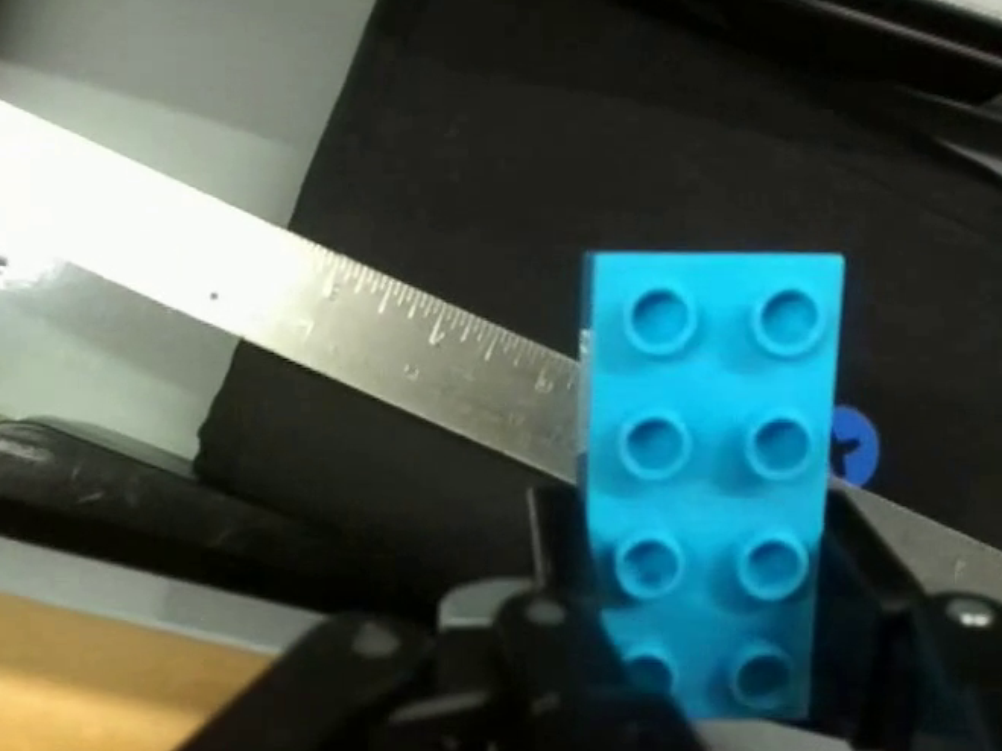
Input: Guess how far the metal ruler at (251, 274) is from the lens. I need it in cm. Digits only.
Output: 24.3
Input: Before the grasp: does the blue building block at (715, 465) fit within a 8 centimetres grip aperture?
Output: Yes
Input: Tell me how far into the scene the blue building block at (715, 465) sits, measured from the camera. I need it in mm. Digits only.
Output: 152
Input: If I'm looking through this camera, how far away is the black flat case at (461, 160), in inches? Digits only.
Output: 10.3
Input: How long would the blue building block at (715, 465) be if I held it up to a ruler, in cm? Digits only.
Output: 6.4
